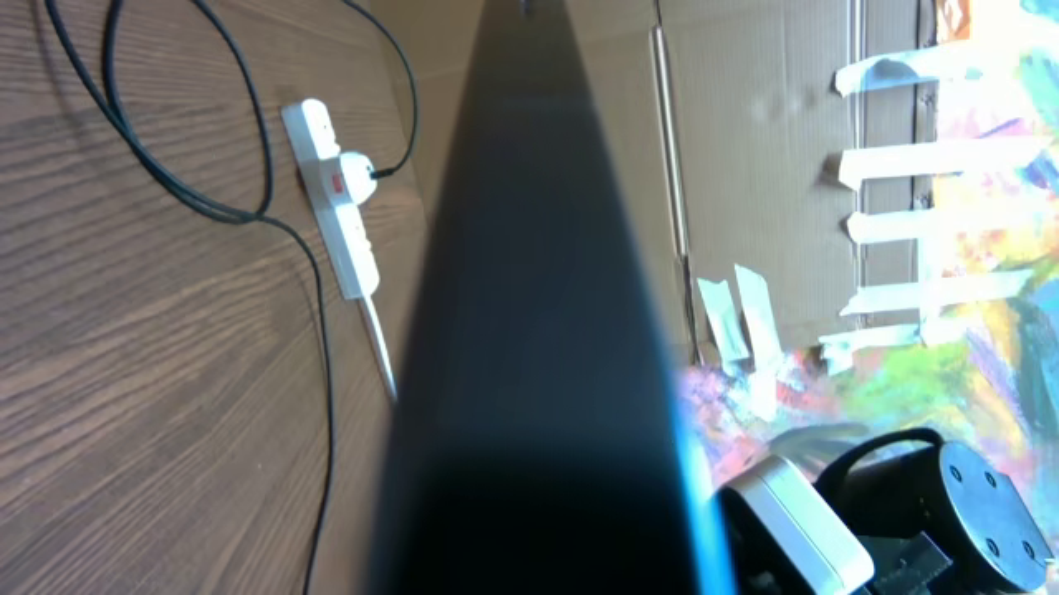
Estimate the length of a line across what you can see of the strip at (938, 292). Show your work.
Actual span ≈ 30.8 cm
Edges: (850, 302), (1024, 283)
Apparent span = √((1024 - 850)² + (302 - 283)²) = 175 px
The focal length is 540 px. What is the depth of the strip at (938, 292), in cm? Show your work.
Depth = focal length × actual span / apparent span = 540 × 30.8 / 175 = 95.0 cm
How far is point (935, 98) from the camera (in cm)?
87.8
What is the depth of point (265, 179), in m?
0.468
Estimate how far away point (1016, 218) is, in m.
0.936
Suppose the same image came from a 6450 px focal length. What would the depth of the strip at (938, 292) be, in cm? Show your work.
Depth = focal length × actual span / apparent span = 6450 × 30.8 / 175 = 1135.2 cm
